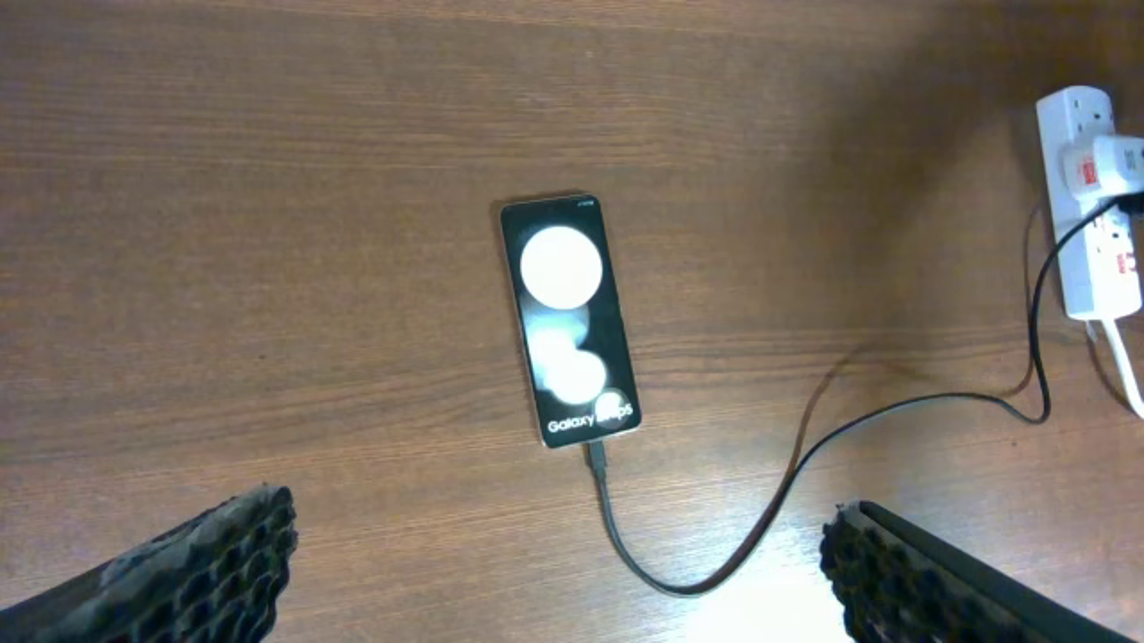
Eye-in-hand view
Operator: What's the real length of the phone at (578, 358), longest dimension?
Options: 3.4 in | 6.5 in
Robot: 6.5 in
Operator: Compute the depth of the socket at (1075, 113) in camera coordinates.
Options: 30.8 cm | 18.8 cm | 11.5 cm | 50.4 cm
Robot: 50.4 cm
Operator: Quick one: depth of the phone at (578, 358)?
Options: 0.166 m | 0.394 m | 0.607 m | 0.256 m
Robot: 0.394 m
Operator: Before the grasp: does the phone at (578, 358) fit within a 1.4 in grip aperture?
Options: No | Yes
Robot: No
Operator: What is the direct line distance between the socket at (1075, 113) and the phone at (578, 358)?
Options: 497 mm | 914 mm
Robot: 497 mm
